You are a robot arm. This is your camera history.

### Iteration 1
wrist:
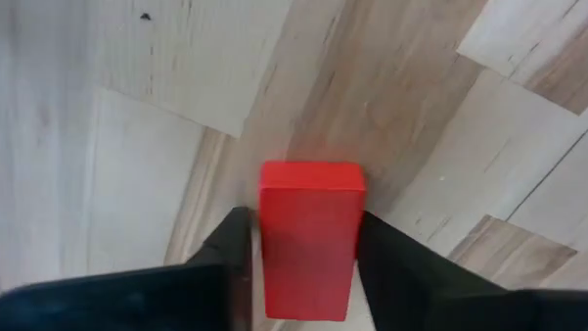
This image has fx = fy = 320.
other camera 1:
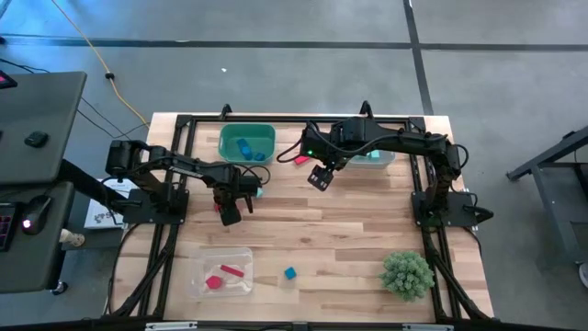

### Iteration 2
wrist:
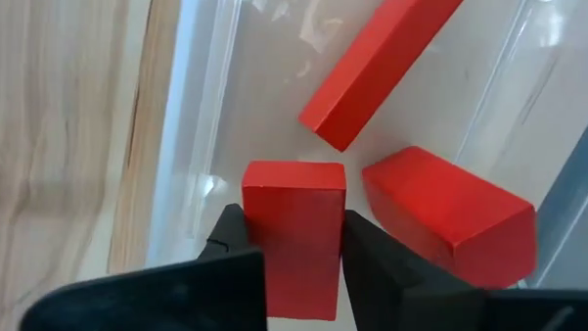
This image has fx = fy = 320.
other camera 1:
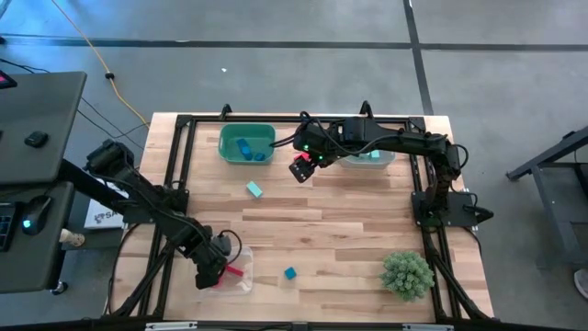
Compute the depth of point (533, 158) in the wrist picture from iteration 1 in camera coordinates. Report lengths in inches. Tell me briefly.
I'd say 3.8 in.

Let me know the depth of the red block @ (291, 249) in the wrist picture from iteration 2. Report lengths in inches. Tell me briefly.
I'd say 3.9 in.

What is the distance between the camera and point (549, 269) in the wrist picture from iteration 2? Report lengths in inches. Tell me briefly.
Roughly 8.5 in.

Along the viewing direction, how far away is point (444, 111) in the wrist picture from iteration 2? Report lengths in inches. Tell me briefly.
Point (444, 111) in the wrist picture from iteration 2 sits about 6.0 in away.

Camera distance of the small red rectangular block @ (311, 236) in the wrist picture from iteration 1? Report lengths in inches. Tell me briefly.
Its depth is about 3.7 in.

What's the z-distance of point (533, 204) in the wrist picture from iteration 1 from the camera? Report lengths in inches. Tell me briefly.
I'd estimate 4.2 in.

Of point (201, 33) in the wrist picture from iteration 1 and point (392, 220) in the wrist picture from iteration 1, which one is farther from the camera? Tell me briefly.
Probably point (392, 220) in the wrist picture from iteration 1.

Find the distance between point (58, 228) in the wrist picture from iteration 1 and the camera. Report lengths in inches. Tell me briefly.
Looks like 4.5 in.

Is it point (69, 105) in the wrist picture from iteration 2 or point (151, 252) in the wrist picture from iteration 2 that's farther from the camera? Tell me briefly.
It's point (151, 252) in the wrist picture from iteration 2.

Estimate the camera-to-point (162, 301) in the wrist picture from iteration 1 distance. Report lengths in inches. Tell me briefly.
Around 1.6 in.

